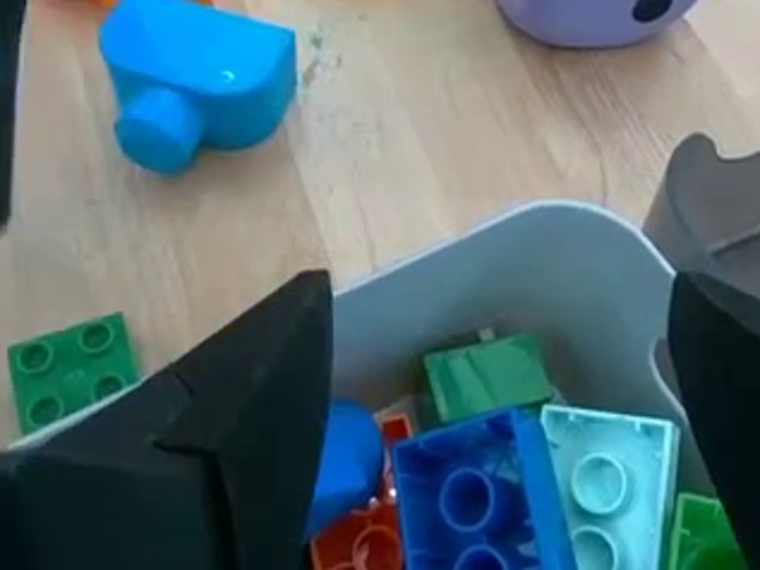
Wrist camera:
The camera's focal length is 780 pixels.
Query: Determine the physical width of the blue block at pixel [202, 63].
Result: 5.9 cm.
